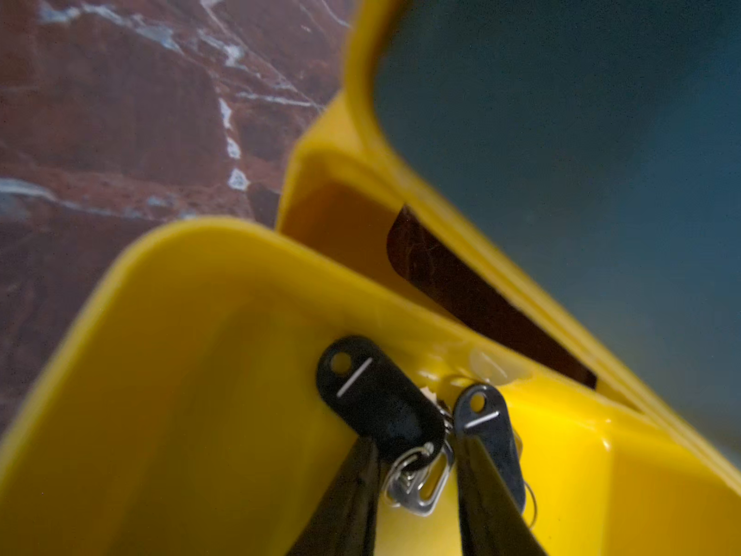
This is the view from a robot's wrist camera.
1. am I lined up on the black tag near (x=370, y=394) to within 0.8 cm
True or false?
False.
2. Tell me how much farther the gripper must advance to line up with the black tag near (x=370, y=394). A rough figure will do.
1 cm.
